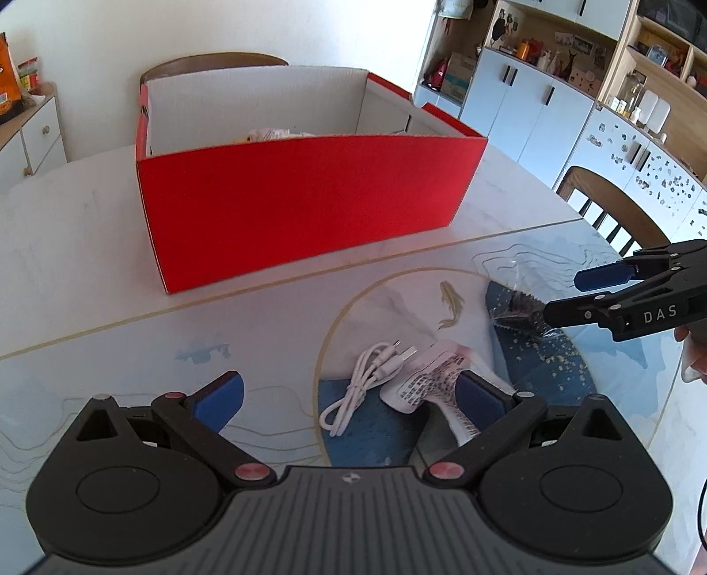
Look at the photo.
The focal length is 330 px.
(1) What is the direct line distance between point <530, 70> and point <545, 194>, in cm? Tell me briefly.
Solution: Best guess: 194.3 centimeters.
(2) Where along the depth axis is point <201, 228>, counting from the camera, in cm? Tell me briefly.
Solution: Roughly 18.7 centimeters.
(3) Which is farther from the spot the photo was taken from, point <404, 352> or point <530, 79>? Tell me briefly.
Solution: Point <530, 79> is more distant.
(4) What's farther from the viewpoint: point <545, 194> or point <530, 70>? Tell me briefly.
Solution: Probably point <530, 70>.
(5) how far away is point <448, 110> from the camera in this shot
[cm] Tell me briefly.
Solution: 238.0 centimeters or so.
